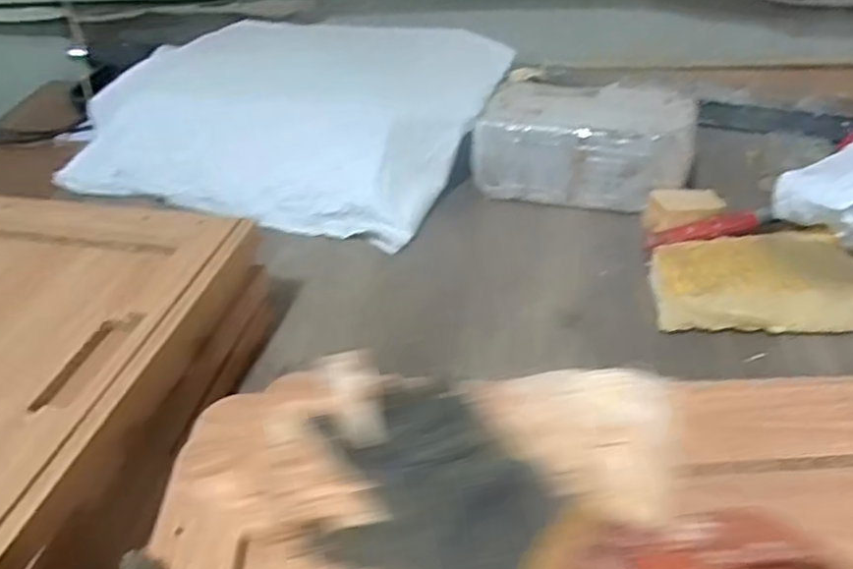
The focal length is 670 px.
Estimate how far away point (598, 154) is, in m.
0.713
